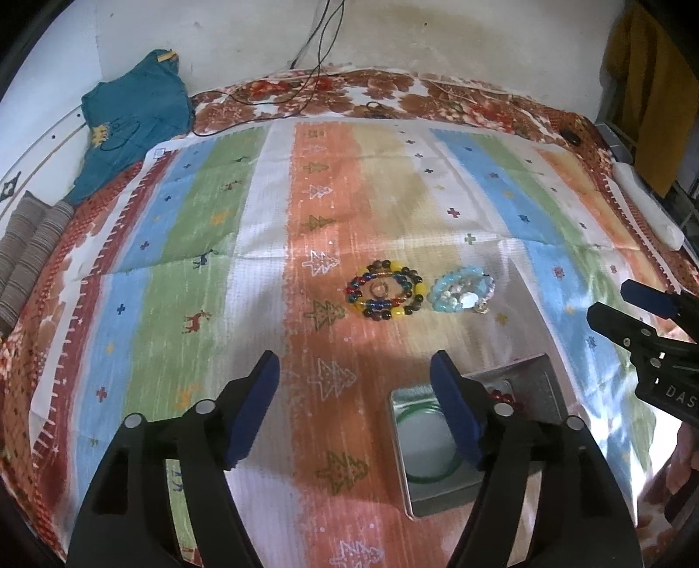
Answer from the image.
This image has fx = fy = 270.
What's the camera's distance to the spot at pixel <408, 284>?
11.2 in

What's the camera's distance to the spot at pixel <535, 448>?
2.2 in

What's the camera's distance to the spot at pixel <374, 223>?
13.2 in

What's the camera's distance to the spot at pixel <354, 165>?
16.3 in

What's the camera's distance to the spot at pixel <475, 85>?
26.5 in

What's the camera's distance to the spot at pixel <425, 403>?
8.3 in

